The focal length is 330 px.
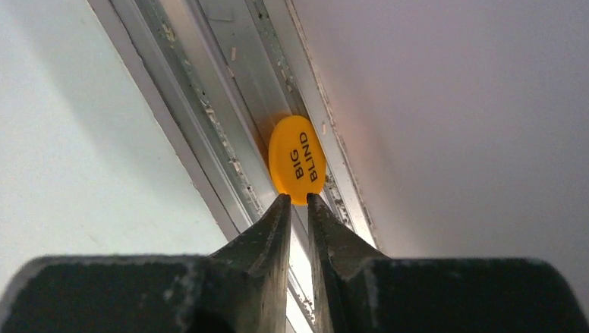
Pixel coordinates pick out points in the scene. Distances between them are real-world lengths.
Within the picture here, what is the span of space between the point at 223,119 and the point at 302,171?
4.8cm

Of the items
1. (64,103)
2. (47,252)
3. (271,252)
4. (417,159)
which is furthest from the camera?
(417,159)

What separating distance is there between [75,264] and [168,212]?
0.363 feet

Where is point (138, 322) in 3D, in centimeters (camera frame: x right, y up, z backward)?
(-1.5, -1.5, -3.1)

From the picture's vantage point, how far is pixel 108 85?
12.0 cm

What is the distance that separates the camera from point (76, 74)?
11.8 centimetres

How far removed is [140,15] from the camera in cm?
13.0

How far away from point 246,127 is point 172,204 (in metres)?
0.047

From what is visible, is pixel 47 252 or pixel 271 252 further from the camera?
pixel 47 252

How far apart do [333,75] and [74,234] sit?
14.1 centimetres

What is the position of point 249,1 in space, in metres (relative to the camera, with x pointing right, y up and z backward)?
(-0.022, 0.082, -0.160)

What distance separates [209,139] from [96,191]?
5.2cm

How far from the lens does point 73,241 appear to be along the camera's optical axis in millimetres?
141

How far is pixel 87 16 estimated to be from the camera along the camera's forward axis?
0.111 m

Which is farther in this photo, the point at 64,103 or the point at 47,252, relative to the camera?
the point at 47,252

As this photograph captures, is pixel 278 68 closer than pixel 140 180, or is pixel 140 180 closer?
pixel 140 180

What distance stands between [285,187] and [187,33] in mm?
82

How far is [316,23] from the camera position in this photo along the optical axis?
16.1cm

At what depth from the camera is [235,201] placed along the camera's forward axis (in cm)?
16.2

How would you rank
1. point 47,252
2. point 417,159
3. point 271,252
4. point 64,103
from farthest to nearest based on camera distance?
1. point 417,159
2. point 47,252
3. point 64,103
4. point 271,252

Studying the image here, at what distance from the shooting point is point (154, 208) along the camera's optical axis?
0.456ft

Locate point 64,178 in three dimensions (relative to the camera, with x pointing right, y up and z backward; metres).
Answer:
(-0.092, -0.005, -0.131)

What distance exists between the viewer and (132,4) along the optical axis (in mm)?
128
